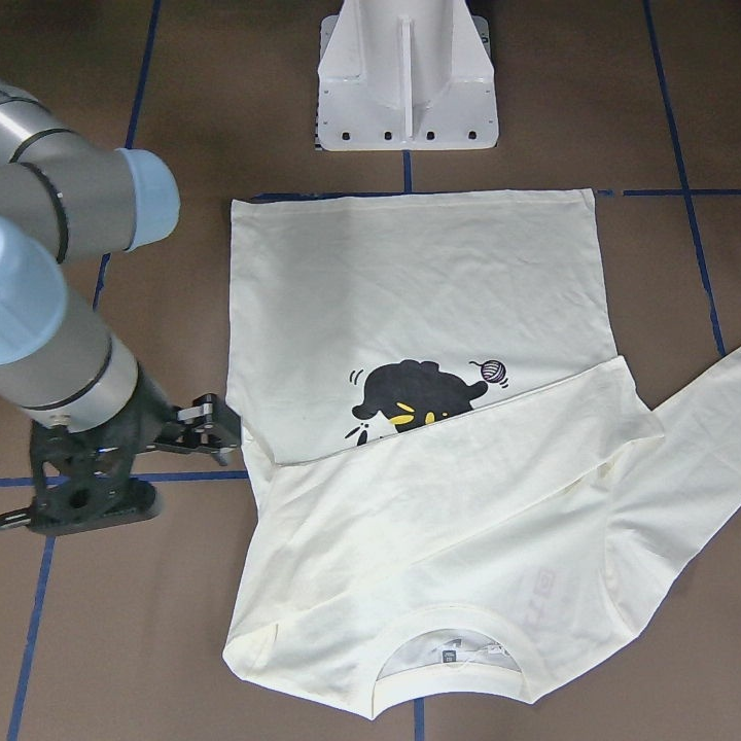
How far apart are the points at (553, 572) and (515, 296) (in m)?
0.35
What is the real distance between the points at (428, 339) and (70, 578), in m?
0.48
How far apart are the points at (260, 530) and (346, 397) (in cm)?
18.2
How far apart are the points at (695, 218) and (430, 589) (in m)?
0.63
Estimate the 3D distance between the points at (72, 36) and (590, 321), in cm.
90.4
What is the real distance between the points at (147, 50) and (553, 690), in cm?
106.5
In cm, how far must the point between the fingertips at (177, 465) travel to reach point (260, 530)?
15.4
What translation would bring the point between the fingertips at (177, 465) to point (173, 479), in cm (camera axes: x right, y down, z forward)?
-6.6, 3.5, 15.3
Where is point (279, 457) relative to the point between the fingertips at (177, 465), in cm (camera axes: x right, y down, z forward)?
5.2, 1.2, 16.9
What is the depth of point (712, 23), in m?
1.18
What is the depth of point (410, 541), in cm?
79.0
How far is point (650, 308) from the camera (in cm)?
94.1
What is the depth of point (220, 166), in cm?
100.8
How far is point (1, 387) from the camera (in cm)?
42.6
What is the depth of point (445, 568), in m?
0.78
